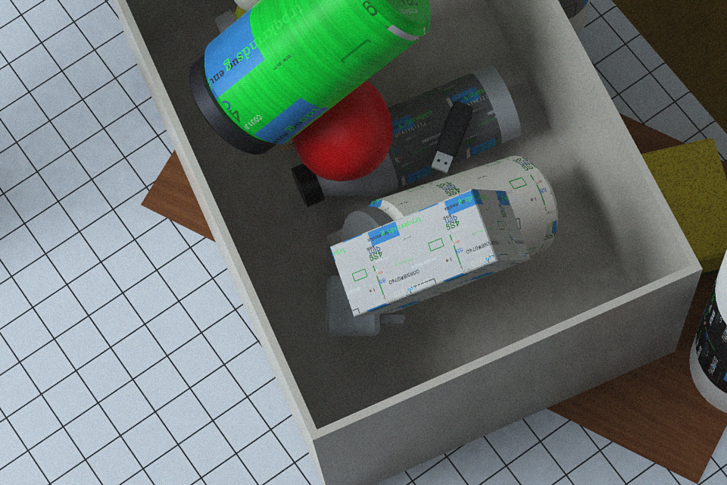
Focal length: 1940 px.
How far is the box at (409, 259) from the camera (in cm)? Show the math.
True size ~ 11.5 cm
Endpoints: (343, 285), (515, 218)
Apparent size = sqrt((515 - 343)**2 + (285 - 218)**2) = 185 px
Distance = focal length * true size / apparent size = 1940 * 11.5 / 185 = 120.6 cm
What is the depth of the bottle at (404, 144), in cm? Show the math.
True size ~ 5.4 cm
Endpoints: (389, 108), (419, 178)
Apparent size = sqrt((419 - 389)**2 + (178 - 108)**2) = 76 px
Distance = focal length * true size / apparent size = 1940 * 5.4 / 76 = 137.8 cm
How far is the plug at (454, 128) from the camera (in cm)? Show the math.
True size ~ 4.9 cm
Endpoints: (439, 169), (464, 104)
Apparent size = sqrt((464 - 439)**2 + (169 - 104)**2) = 70 px
Distance = focal length * true size / apparent size = 1940 * 4.9 / 70 = 135.8 cm
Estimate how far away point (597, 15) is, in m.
1.441
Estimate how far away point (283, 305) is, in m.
1.370
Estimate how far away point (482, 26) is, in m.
1.438
